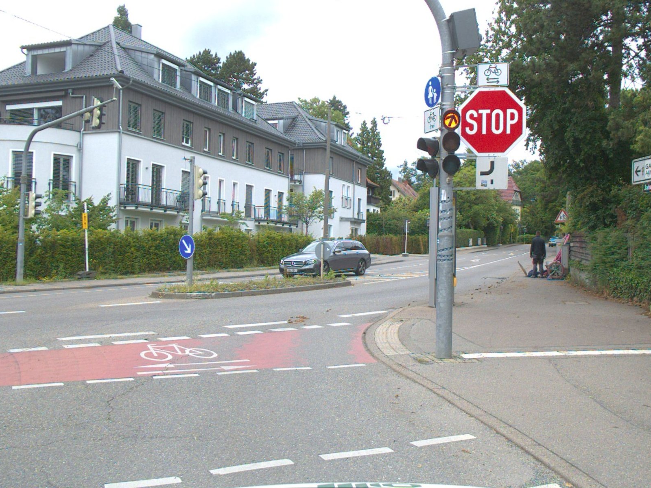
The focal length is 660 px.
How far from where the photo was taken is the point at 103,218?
35458 millimetres

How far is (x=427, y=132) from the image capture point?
29.6ft

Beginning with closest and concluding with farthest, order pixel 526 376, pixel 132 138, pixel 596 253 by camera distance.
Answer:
pixel 526 376
pixel 596 253
pixel 132 138

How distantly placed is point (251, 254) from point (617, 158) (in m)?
20.6

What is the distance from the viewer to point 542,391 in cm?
682

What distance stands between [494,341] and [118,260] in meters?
21.7

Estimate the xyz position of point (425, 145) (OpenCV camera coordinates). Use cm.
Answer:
(139, -130, 909)

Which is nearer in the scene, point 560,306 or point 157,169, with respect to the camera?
point 560,306

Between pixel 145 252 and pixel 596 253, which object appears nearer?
pixel 596 253

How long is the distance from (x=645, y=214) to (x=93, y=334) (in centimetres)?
1220

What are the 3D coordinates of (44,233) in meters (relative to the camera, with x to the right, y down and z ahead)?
(-13.71, -0.49, 32.23)

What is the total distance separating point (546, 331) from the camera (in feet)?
36.8

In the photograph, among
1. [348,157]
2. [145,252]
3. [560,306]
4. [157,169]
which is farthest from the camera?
[348,157]

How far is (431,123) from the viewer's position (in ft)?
29.9

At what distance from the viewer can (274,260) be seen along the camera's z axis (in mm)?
37034

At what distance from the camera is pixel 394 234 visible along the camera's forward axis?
68.4 metres

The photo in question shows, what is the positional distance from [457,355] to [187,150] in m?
34.2

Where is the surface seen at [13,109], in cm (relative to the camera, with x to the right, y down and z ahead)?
(-1811, -744, 3839)

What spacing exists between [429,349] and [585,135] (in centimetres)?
1120

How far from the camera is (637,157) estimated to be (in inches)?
636

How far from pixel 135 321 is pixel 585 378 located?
26.5 feet

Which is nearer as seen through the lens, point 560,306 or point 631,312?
point 631,312

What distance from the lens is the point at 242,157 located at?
1860 inches
